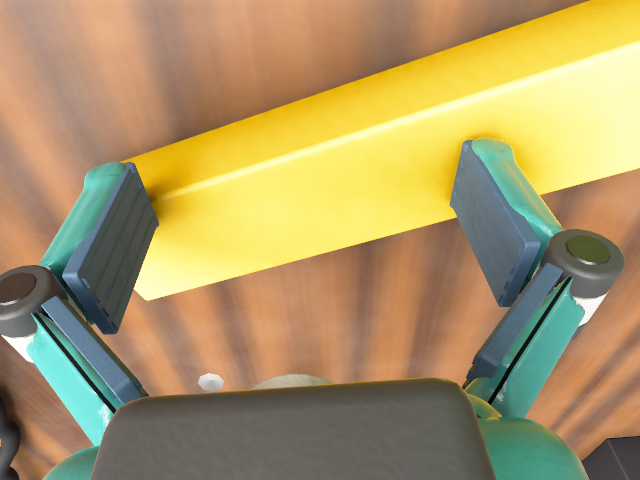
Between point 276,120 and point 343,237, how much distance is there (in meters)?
0.046

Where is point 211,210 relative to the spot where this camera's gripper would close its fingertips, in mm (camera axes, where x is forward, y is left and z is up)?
(6, 30, -9)

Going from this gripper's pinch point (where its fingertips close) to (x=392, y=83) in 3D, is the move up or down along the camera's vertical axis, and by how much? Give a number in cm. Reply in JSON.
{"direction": "up", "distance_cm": 3.1}

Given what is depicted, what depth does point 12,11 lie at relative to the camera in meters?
0.127

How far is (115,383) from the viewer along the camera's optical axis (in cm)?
7.6

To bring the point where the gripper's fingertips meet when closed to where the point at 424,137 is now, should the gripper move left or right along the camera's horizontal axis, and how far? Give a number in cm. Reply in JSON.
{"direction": "right", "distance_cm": 3.6}

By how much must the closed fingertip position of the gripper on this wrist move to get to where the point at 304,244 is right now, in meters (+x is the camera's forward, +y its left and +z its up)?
(0.019, 0.000, -0.020)

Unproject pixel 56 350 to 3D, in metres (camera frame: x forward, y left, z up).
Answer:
(0.086, 0.052, -0.022)

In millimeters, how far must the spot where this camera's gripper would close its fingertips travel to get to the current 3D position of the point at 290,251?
31

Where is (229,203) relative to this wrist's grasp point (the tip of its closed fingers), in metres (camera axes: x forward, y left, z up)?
(0.004, 0.024, -0.006)

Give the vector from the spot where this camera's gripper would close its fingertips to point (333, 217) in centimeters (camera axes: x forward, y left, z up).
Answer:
(1.1, -1.0, -1.1)

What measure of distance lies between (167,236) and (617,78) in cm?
14.3

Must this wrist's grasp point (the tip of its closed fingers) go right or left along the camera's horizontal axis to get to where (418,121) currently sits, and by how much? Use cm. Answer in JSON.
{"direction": "right", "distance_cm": 3.4}

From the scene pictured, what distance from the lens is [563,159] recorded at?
13.4 cm

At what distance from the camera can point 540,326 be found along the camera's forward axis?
8.1cm

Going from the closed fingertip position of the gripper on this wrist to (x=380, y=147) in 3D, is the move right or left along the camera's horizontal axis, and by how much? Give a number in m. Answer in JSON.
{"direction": "right", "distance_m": 0.024}

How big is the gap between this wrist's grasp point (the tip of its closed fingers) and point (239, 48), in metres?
0.048

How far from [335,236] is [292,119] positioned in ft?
0.139

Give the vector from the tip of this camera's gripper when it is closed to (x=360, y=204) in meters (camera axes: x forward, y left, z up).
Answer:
(0.007, -0.019, -0.007)

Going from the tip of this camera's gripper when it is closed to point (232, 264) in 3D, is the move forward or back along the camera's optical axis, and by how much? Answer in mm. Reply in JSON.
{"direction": "forward", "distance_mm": 24}
